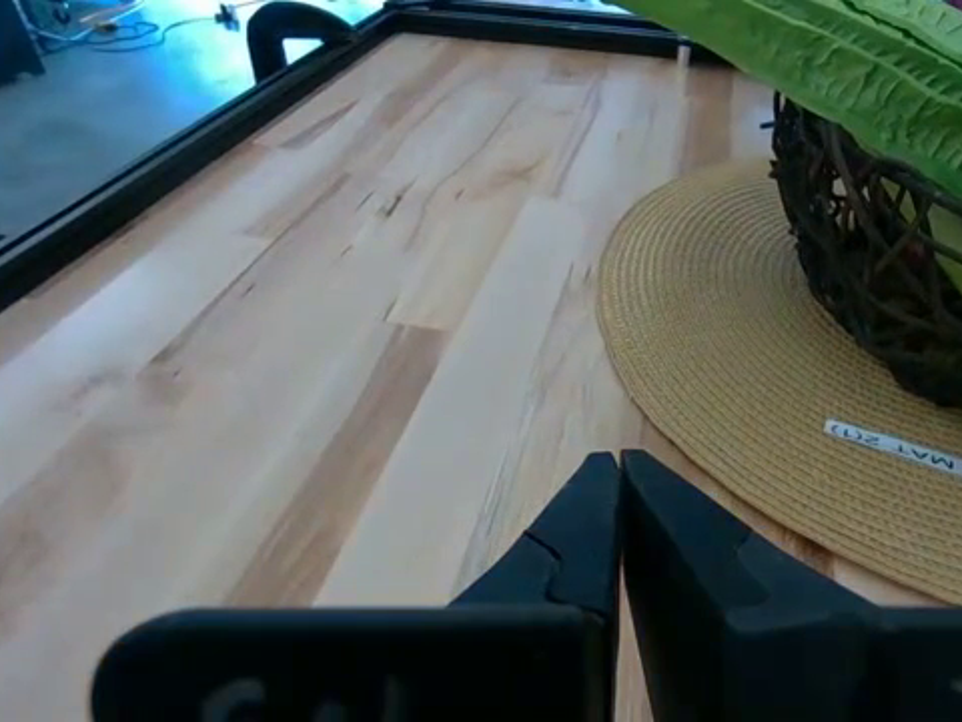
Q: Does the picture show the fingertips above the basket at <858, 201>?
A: No.
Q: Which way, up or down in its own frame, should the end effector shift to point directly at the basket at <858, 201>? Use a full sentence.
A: In the gripper's own frame, pointing straight at the basket at <858, 201> requires the gripper to move up.
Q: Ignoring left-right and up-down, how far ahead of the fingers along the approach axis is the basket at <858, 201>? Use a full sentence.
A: Measured along the approach axis, the fingertips are short of the basket at <858, 201> by 16.7 centimetres.
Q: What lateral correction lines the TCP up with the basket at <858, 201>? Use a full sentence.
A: Compared with the fingertips, the basket at <858, 201> sits off to the side by 11.0 centimetres right.
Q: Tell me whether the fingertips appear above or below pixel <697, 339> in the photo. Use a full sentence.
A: The fingertips appear below pixel <697, 339> in the photo.
